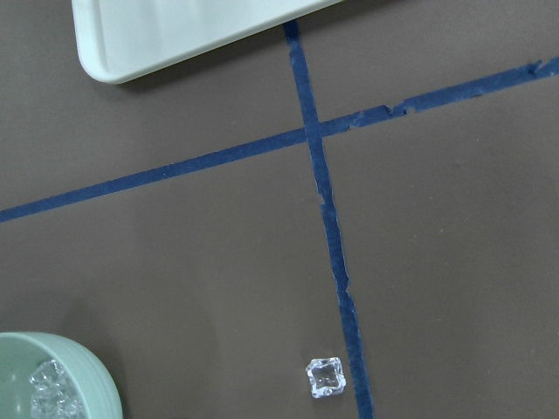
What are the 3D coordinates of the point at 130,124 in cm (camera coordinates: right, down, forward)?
(-11.5, -6.4, 31.0)

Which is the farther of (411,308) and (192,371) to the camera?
(192,371)

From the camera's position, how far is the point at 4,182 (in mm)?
348

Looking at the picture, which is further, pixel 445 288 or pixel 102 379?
pixel 102 379

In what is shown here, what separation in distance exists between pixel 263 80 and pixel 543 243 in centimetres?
19.7

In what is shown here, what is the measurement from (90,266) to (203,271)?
0.098 metres

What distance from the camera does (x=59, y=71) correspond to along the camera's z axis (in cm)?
33.6

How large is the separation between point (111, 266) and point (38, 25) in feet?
0.723

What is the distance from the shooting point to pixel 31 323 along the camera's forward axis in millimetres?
329

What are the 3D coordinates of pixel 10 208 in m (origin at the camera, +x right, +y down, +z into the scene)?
(-0.231, 0.000, 0.345)

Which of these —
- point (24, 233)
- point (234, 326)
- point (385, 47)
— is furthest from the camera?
point (24, 233)

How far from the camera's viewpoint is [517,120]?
8.98 inches

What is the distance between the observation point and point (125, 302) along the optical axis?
0.992 feet

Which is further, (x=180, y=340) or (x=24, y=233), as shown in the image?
(x=24, y=233)

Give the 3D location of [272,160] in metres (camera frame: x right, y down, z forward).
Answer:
(-0.006, -0.032, 0.272)

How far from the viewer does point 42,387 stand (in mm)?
305

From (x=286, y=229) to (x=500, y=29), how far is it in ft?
0.571

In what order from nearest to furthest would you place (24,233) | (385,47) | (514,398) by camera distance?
1. (514,398)
2. (385,47)
3. (24,233)

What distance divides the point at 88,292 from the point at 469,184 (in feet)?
0.924

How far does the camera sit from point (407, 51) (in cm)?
24.9

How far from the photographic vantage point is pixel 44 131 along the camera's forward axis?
0.337m

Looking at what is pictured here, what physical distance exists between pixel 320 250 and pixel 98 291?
0.584ft

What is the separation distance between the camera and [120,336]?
302 mm
